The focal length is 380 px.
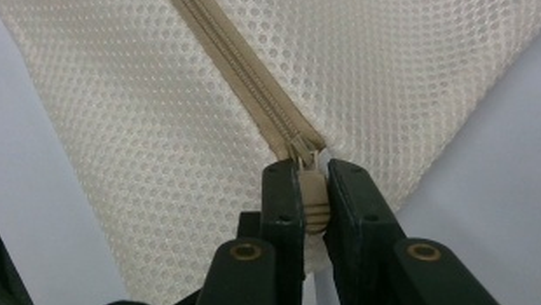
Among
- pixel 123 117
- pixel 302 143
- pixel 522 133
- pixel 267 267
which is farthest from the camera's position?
pixel 522 133

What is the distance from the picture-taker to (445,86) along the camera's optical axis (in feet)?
0.443

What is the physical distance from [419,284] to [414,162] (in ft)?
0.168

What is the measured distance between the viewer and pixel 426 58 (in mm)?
131

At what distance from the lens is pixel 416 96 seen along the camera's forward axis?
0.133 meters

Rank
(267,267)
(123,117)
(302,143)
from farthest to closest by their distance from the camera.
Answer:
(123,117) → (302,143) → (267,267)

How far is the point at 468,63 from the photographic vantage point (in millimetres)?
134

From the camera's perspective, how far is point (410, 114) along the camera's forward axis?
0.121 meters

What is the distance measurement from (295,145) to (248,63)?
2.6 centimetres

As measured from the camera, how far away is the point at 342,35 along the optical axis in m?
0.124

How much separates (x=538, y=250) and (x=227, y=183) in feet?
0.356

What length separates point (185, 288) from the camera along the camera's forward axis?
4.05 inches

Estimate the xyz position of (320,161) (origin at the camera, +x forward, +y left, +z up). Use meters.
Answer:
(0.096, -0.013, -0.002)

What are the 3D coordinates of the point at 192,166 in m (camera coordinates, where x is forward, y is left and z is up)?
(0.106, 0.021, -0.004)

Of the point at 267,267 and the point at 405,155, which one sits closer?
the point at 267,267

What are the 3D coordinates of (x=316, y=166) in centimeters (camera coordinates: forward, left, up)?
(9.5, -1.2, -0.4)

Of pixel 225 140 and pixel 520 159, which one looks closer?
pixel 225 140

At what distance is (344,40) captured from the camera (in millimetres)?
128

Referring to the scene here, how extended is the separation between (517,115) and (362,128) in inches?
3.13

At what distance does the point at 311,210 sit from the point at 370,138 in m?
0.027

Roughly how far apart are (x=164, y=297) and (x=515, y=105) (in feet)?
0.464

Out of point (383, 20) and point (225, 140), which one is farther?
point (383, 20)

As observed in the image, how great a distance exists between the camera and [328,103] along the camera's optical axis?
0.101m
